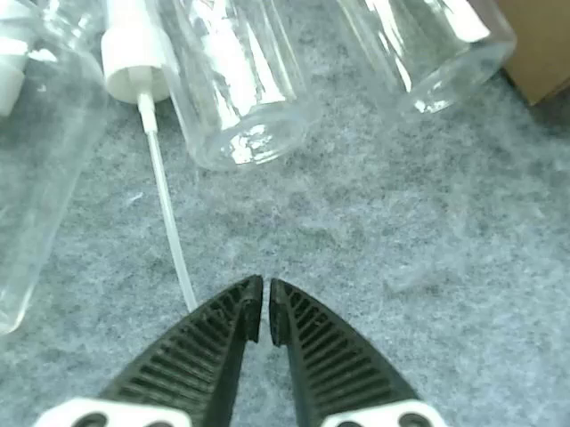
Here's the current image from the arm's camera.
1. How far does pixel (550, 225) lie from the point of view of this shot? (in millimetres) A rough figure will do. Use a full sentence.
Seen from the camera, pixel (550, 225) lies at a depth of 136 mm.
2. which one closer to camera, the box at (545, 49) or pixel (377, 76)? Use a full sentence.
From the camera's viewpoint, the closer of the box at (545, 49) and pixel (377, 76) is the box at (545, 49).
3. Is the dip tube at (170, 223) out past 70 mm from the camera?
Yes
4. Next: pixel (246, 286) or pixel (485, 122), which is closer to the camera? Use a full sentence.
Of pixel (485, 122) and pixel (246, 286), the one nearer the lens is pixel (246, 286).
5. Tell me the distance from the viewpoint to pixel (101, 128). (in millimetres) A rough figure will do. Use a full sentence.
From the lens, pixel (101, 128) is about 150 mm away.
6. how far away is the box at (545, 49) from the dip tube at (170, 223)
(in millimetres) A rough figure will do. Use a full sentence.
The segment joining the dip tube at (170, 223) and the box at (545, 49) has a length of 135 mm.
